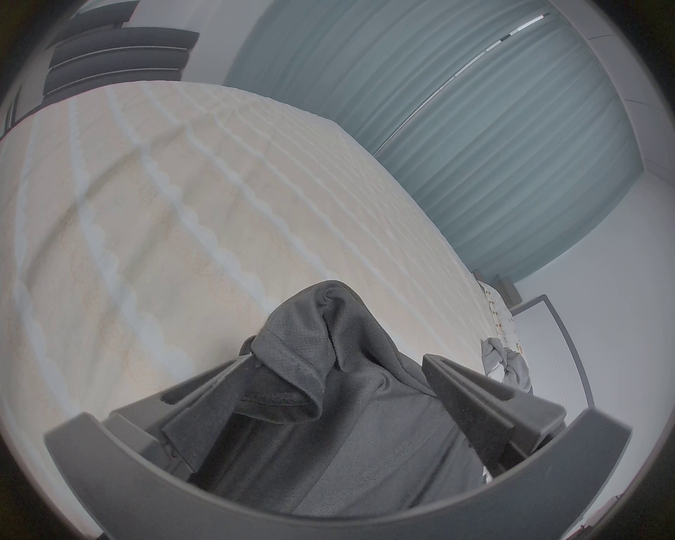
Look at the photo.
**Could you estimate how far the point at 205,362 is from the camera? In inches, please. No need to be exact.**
4 inches

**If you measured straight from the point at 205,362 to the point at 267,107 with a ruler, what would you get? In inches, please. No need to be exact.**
25 inches

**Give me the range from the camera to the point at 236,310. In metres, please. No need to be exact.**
0.12 metres

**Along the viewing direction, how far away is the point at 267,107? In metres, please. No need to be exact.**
0.40 metres

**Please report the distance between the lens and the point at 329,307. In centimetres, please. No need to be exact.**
12 centimetres

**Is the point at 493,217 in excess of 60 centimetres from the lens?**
yes

